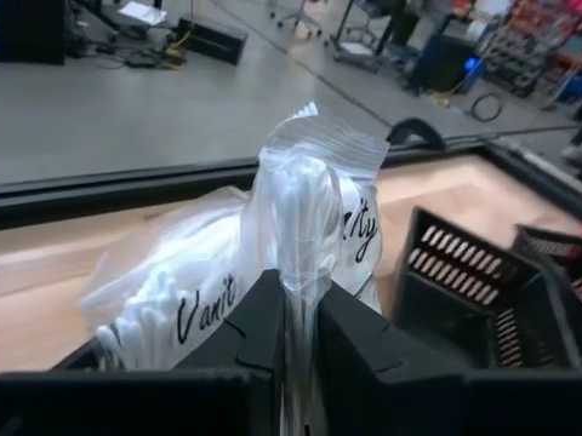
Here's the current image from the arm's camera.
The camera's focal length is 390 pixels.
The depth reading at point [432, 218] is 0.32 meters.
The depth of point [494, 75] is 4.92 meters.
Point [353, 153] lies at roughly 0.14 meters from the camera.
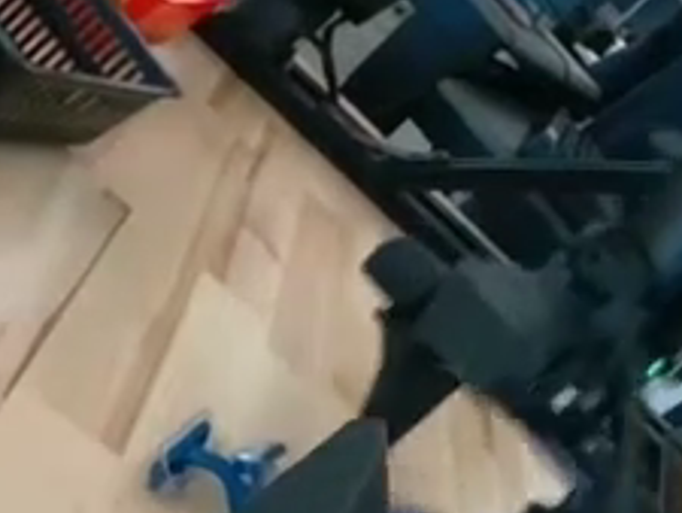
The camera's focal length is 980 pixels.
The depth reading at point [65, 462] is 0.35 meters.
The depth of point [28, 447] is 0.34 meters.
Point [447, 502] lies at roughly 0.54 meters from the camera.
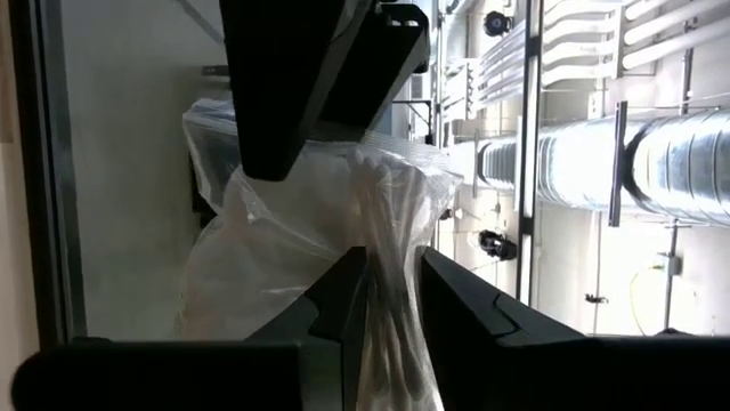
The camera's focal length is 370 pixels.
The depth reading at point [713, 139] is 1.70 meters.
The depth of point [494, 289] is 0.08 meters.
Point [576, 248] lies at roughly 3.17 meters from the camera.
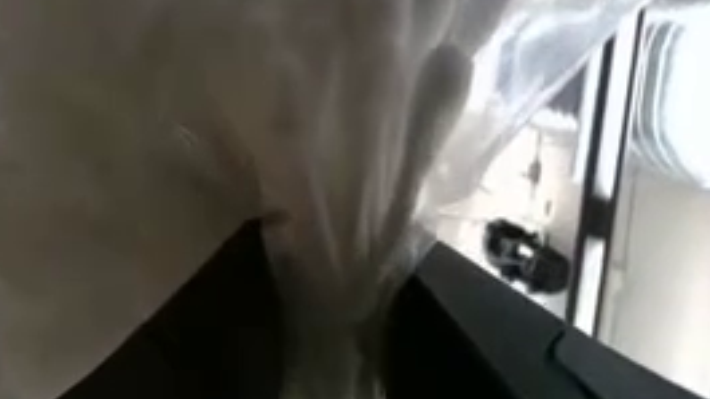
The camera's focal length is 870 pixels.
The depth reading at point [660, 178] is 3.24 meters.
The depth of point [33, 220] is 0.11 meters.
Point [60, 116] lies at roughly 0.11 meters from the camera.
